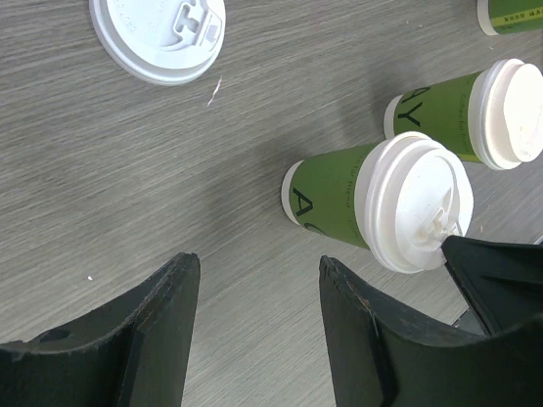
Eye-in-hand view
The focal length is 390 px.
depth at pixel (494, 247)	9.3 inches
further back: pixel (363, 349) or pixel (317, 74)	Pixel (317, 74)
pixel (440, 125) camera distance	13.2 inches
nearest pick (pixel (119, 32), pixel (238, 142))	Pixel (119, 32)
